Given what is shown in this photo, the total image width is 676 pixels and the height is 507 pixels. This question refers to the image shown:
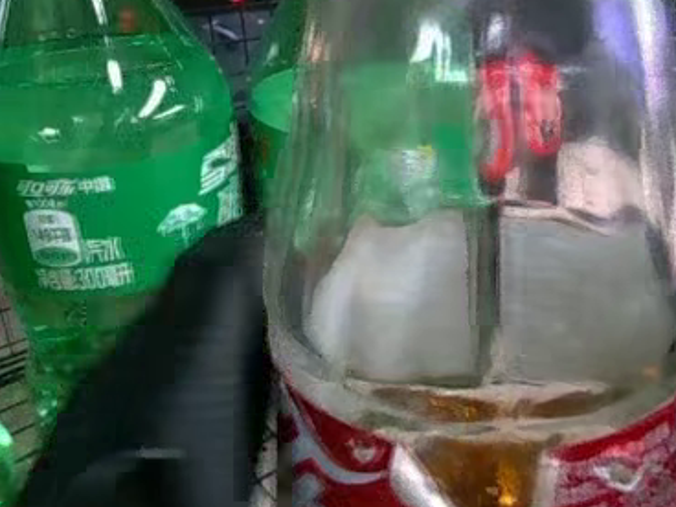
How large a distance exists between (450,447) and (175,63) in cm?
12.5

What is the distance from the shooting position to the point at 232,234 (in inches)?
3.44

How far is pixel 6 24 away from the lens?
155mm

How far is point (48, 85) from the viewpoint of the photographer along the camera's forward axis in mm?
152

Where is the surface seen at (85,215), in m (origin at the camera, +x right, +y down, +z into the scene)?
(-0.052, -0.008, 0.158)

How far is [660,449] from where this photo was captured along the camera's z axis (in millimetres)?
66

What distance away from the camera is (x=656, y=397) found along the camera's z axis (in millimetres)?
66

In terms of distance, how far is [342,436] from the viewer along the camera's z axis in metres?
0.069

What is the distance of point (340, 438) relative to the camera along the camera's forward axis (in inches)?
2.72

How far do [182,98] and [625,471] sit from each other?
128 millimetres

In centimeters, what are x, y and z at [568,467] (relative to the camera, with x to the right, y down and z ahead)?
(2.0, 1.9, 6.3)

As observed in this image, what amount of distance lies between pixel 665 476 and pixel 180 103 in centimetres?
12.8

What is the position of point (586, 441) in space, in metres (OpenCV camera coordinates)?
(0.022, 0.016, 0.063)

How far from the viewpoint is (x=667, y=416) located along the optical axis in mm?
66

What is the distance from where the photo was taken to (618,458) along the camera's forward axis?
64 mm
